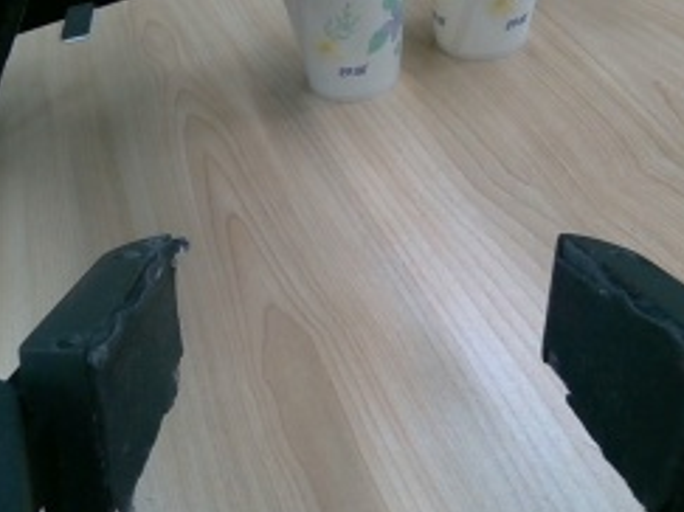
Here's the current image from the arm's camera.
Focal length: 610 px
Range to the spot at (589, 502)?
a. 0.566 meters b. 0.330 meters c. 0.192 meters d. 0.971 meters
c.

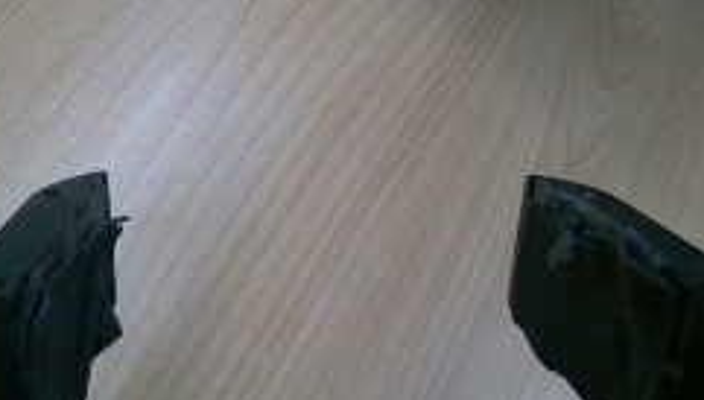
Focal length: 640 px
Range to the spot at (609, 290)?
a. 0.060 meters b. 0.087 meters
b.

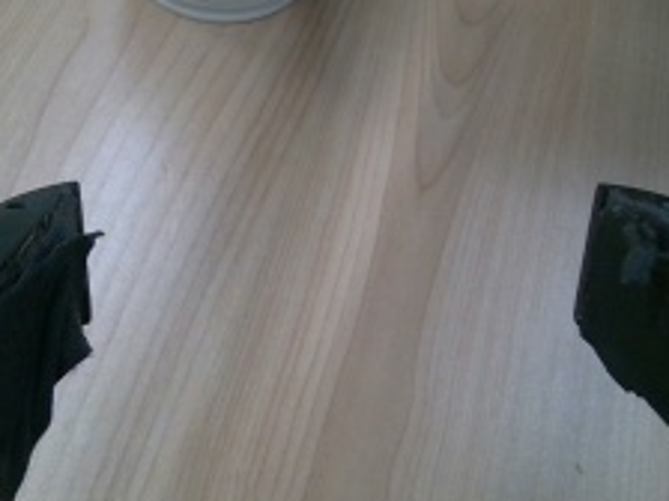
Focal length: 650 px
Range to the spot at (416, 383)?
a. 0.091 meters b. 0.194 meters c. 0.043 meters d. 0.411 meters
b.

